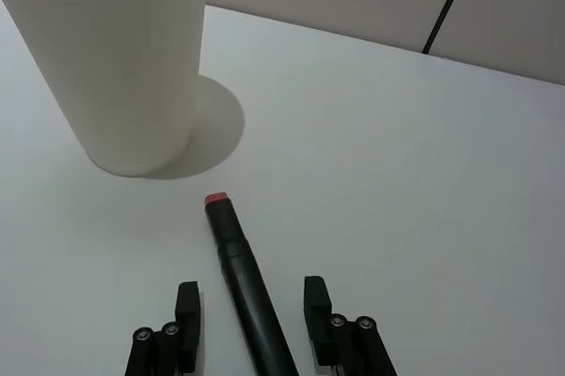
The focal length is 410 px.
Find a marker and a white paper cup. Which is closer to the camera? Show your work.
Marker: pixel (264, 339), depth ≈ 16.1 cm
White paper cup: pixel (104, 1), depth ≈ 13.3 cm
Comparison: 13.3 < 16.1
Closer to the camera: white paper cup
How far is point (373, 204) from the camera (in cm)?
22.3
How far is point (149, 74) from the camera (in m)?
0.170
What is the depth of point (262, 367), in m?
0.163
